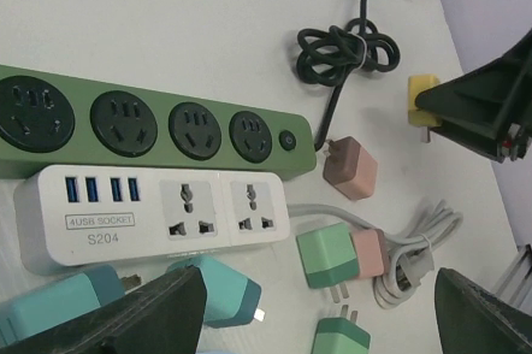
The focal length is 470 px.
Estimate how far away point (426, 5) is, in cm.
68.2
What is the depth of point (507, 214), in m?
0.808
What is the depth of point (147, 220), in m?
0.249
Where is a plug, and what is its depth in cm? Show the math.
Pixel: (234, 293)
Edge pixels: (199, 255), (245, 324)
Size in the image = sqrt((245 - 199)**2 + (324 - 255)**2) = 83 px
Physical size ~ 4.9 cm
Depth = focal length * physical size / size in the image = 470 * 4.9 / 83 = 27.7 cm
